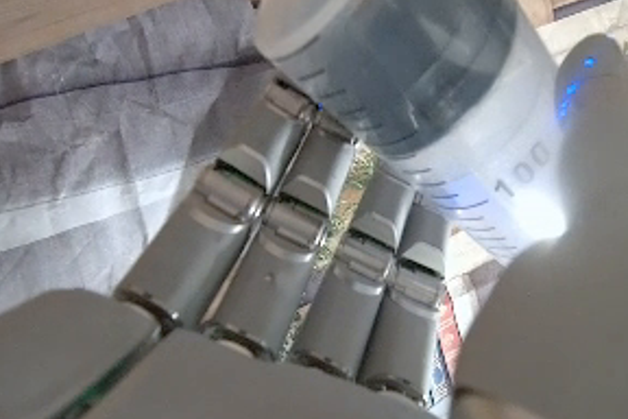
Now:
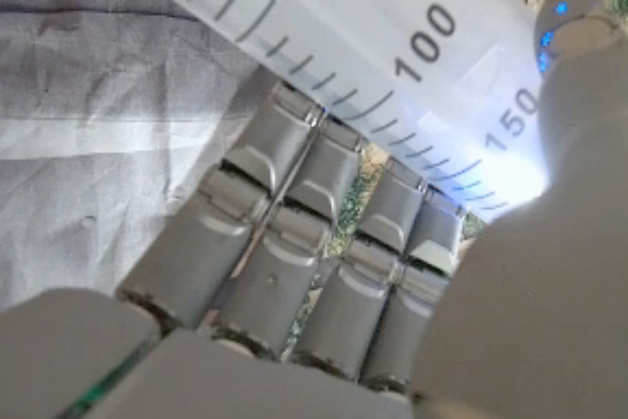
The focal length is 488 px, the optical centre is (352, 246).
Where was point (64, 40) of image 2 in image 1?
[20, 130]
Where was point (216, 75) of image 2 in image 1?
[171, 127]
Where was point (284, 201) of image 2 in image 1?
moved
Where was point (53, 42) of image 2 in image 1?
[10, 135]
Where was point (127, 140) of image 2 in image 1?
[98, 209]
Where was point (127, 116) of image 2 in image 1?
[94, 186]
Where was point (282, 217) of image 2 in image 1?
moved
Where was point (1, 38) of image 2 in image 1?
out of view
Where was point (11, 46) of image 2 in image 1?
out of view
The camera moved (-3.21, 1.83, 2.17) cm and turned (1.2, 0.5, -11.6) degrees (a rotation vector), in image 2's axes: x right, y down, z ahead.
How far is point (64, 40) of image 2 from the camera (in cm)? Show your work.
Match in image 1: (20, 130)
Lens distortion: small, but non-square pixels can throw off triangulation
Depth by eye ≈ 43.3 cm
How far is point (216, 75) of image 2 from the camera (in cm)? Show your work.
Match in image 1: (171, 127)
Lens distortion: small, but non-square pixels can throw off triangulation
Depth by eye ≈ 50.4 cm
